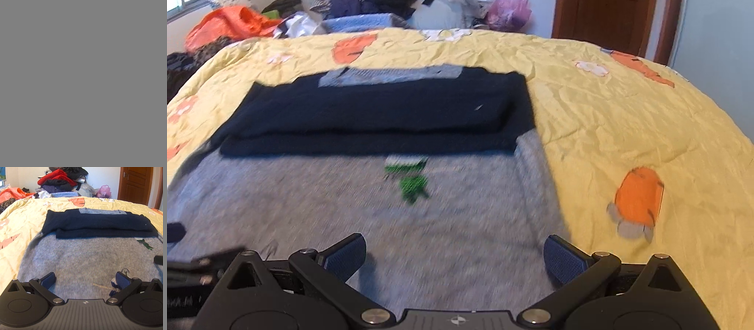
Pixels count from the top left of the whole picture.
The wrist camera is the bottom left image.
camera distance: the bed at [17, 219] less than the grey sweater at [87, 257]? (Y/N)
N

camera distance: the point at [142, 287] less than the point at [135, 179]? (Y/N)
Y

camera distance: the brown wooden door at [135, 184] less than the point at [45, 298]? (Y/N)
N

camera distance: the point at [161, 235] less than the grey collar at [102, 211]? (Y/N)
Y

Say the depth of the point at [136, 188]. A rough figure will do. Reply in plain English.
Looking through the camera, the point at [136, 188] is about 1656 mm away.

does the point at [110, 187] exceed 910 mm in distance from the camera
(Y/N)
Y

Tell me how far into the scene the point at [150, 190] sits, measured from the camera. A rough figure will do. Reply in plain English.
From the lens, the point at [150, 190] is about 1577 mm away.

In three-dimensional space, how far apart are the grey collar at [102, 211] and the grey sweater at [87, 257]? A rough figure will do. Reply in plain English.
The straight-line distance between the grey collar at [102, 211] and the grey sweater at [87, 257] is 259 mm.

